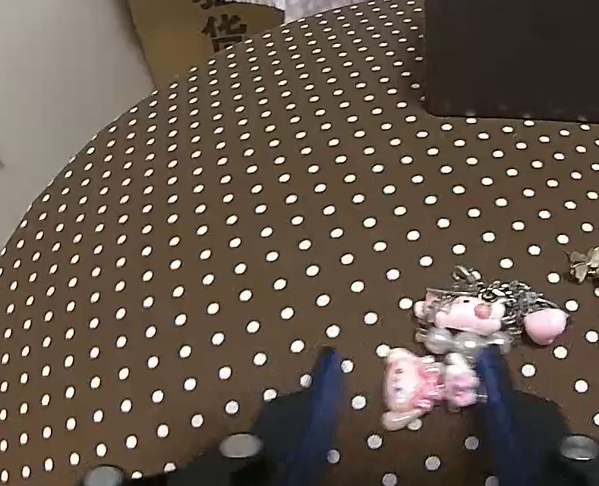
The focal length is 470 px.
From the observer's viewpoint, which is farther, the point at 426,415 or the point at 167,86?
the point at 167,86

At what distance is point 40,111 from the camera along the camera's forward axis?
0.74m

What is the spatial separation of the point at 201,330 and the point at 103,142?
0.458 ft

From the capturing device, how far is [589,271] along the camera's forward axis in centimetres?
13.0

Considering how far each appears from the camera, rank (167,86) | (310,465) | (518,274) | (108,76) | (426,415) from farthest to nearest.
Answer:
(108,76) > (167,86) > (518,274) > (426,415) > (310,465)

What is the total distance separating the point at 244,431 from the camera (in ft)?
0.42

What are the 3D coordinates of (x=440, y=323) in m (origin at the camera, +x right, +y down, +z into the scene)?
(0.038, 0.022, 0.124)

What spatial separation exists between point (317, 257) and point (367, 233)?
0.063ft

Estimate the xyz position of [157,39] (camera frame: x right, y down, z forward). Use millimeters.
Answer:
(-339, -443, 952)

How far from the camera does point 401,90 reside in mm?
214

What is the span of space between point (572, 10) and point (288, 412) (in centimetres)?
16.8

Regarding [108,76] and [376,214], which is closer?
[376,214]

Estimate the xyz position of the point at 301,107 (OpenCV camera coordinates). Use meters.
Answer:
(-0.001, -0.064, 0.219)

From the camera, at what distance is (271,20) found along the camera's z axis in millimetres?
855

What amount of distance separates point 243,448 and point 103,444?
82 mm

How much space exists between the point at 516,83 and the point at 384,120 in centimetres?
6.0

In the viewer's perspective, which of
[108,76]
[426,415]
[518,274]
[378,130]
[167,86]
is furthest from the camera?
[108,76]

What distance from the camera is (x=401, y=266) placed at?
0.15 m

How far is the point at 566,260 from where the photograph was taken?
0.454 feet

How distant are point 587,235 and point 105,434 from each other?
0.18 meters

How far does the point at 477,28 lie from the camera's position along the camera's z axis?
6.25 inches

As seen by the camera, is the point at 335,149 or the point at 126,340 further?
the point at 335,149

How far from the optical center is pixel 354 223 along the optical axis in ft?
0.55
